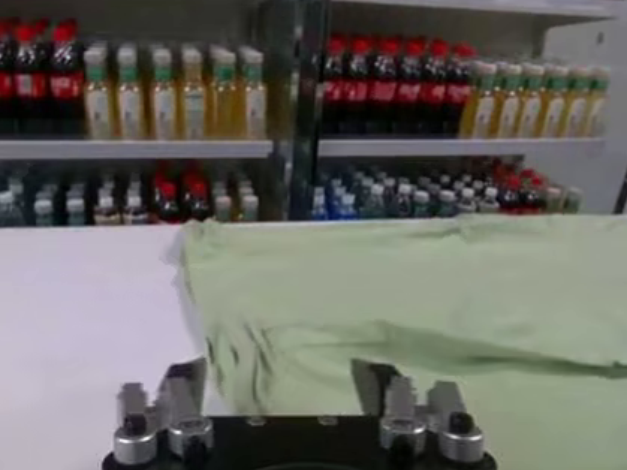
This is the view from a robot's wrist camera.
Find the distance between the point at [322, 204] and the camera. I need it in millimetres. Approx. 1327 millimetres.
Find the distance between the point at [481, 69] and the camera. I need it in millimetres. Approx. 1369 millimetres.
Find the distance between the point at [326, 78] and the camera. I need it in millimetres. Approx. 1224 millimetres.
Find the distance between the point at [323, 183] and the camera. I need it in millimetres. Approx. 1473 millimetres.
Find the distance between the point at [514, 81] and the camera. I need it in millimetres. Approx. 1390 millimetres.
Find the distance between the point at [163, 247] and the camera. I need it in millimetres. Approx. 447 millimetres.
